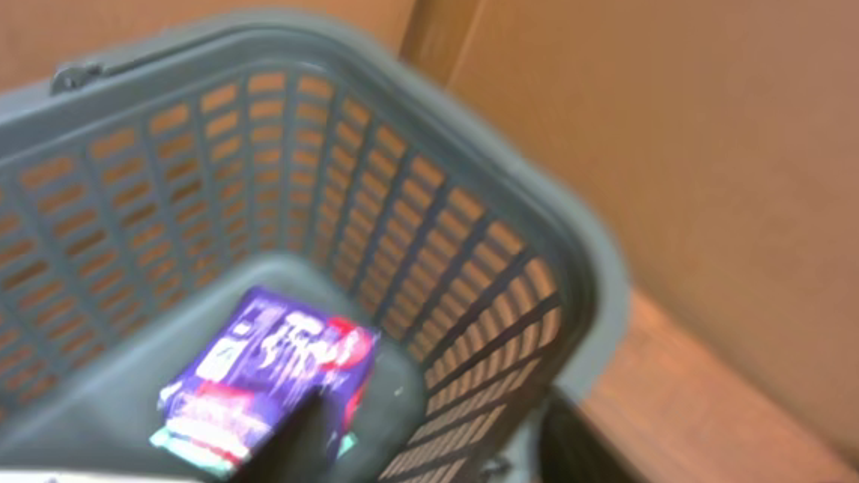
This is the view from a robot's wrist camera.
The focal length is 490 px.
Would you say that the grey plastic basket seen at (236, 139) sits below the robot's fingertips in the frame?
nope
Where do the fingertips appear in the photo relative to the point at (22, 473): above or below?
above
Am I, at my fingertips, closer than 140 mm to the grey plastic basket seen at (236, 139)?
nope
